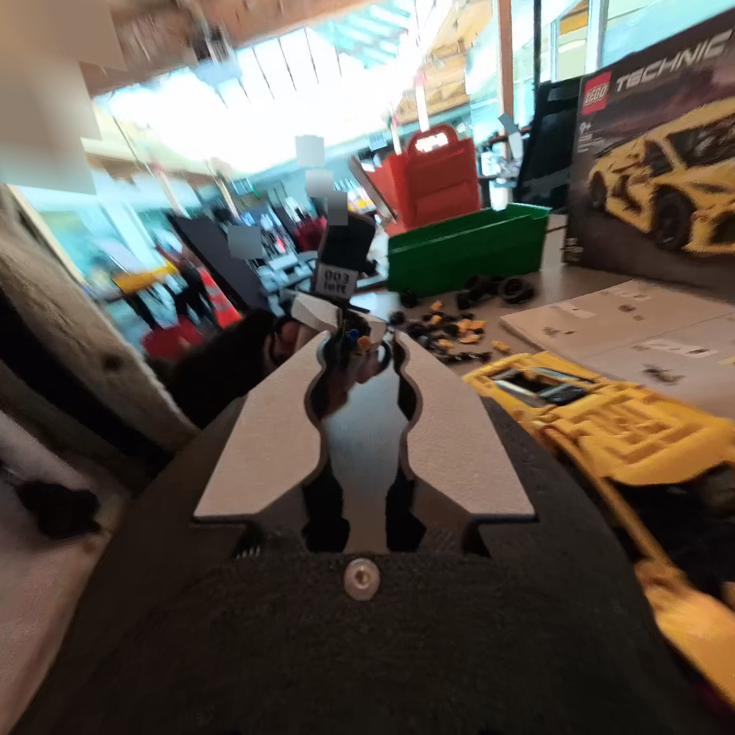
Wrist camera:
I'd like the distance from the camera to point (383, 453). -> 28.2 centimeters
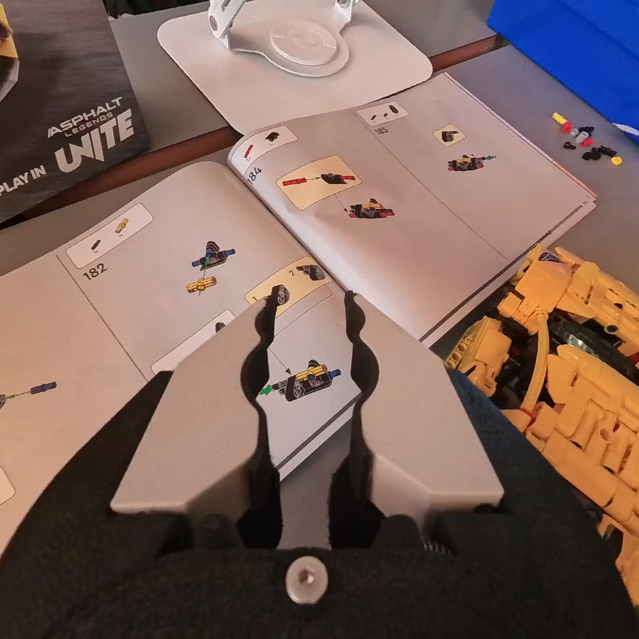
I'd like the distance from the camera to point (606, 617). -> 4.8 centimeters
